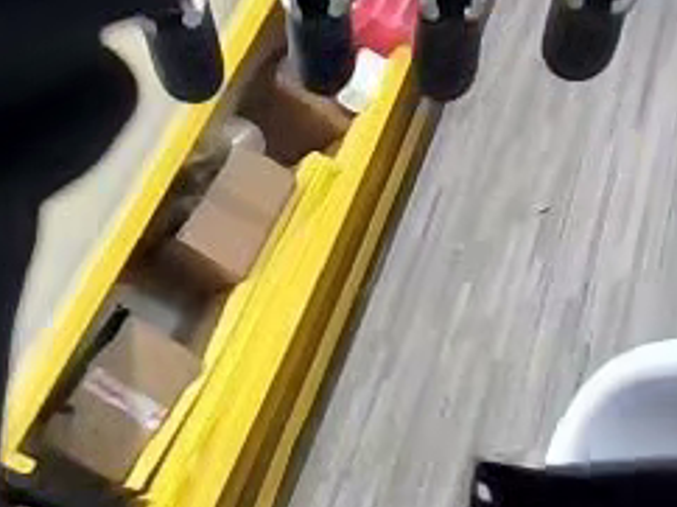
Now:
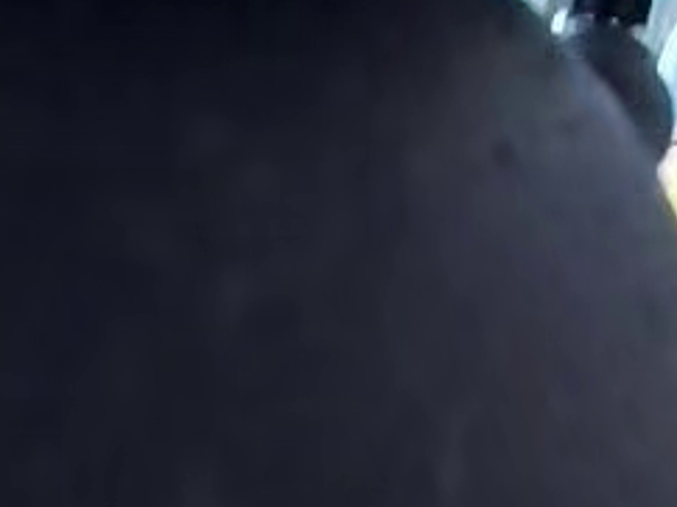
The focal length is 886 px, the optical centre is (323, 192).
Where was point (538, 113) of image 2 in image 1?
out of view
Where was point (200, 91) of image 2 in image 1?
out of view
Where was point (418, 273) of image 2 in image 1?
out of view
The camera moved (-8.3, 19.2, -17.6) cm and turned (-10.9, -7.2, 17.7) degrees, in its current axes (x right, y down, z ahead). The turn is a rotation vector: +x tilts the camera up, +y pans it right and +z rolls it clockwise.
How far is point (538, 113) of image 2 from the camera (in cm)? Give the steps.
Same point in image 1: out of view, so can't triangulate
Estimated depth ≈ 7.2 cm
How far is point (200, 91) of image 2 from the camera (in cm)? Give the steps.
Same point in image 1: out of view, so can't triangulate
Estimated depth ≈ 5.5 cm
